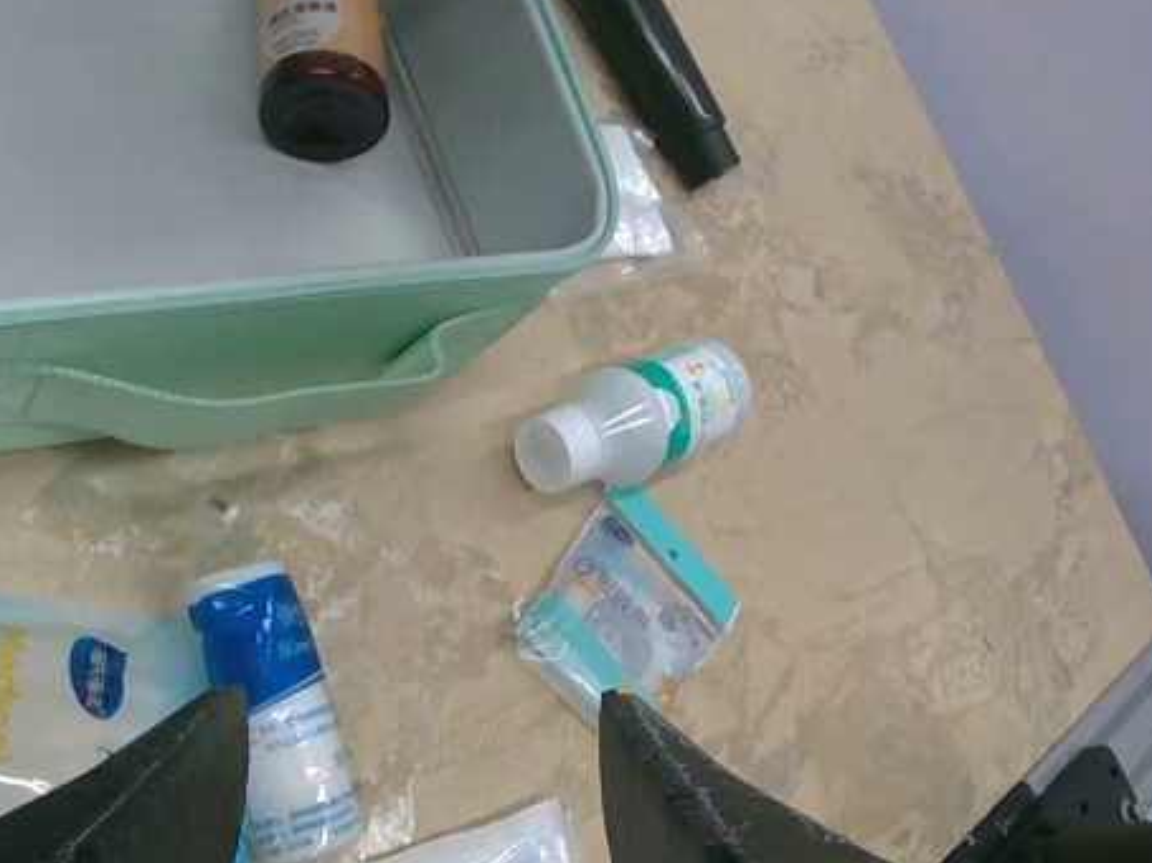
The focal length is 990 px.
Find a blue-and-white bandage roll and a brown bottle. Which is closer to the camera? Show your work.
Blue-and-white bandage roll: at (247, 615), depth ≈ 27.4 cm
Brown bottle: at (326, 107), depth ≈ 33.3 cm
Depths: 27.4 < 33.3
Closer: blue-and-white bandage roll
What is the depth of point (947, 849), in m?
0.448
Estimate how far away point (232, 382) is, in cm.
28.2
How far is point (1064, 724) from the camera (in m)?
0.527
